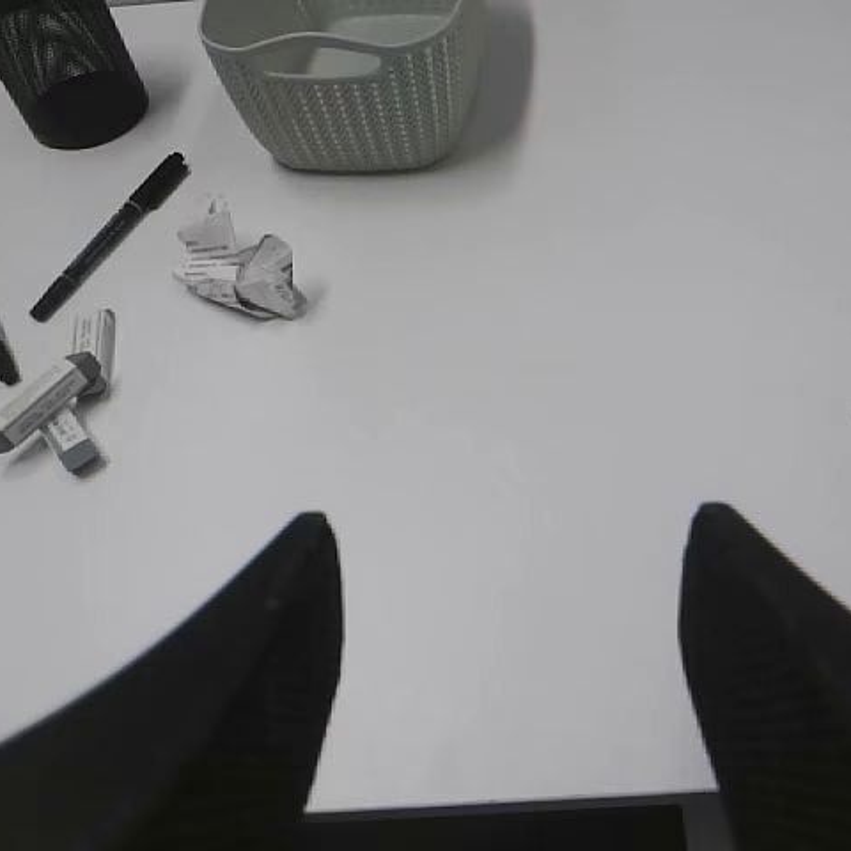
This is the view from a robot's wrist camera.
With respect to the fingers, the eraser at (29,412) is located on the left.
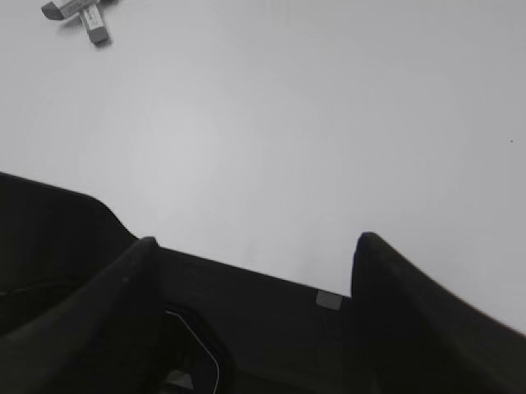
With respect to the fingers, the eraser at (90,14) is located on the left.
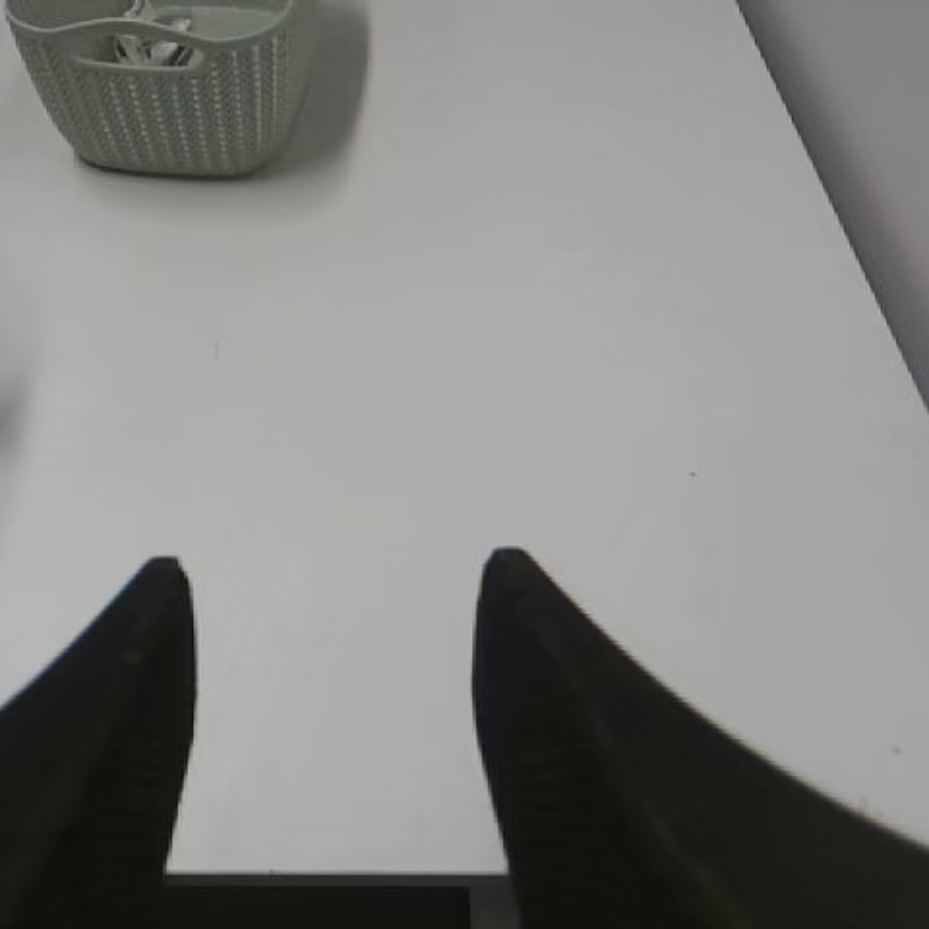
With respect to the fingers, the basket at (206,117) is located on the left.
